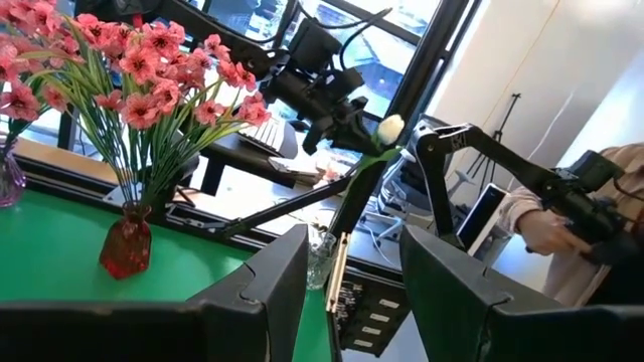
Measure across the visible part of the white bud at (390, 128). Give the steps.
True size ≈ 4.7 cm
Endpoints: (380, 139), (401, 118)
Size in pixels = sqrt((401 - 380)^2 + (139 - 118)^2) = 30 px
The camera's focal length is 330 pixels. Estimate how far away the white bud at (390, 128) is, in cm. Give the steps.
Distance from the camera = focal length * true size / size in pixels = 330 * 4.7 / 30 = 51.7 cm
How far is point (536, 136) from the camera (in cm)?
315.6
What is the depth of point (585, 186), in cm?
54.4
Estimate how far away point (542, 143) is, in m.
3.147
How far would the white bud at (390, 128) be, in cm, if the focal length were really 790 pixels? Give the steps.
Distance from the camera = focal length * true size / size in pixels = 790 * 4.7 / 30 = 123.8 cm
